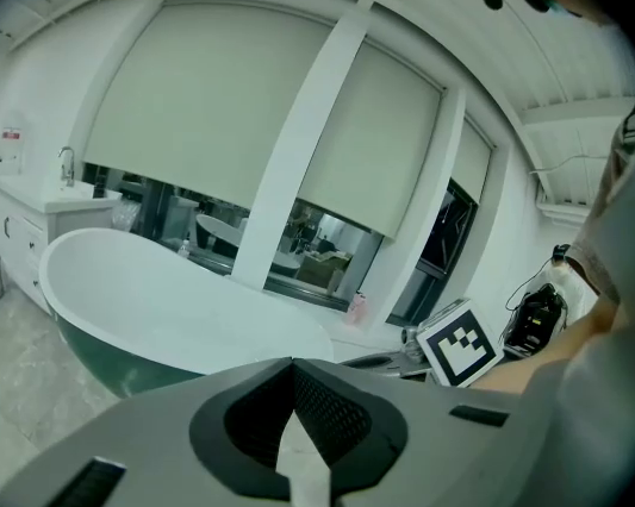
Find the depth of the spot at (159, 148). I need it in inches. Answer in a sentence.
The depth of the spot at (159, 148) is 32 in.

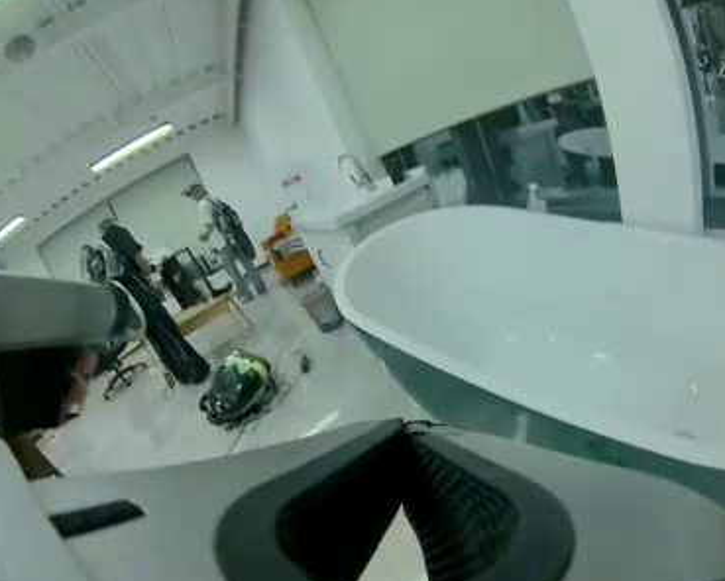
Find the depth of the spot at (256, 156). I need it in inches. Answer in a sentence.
The depth of the spot at (256, 156) is 196 in.

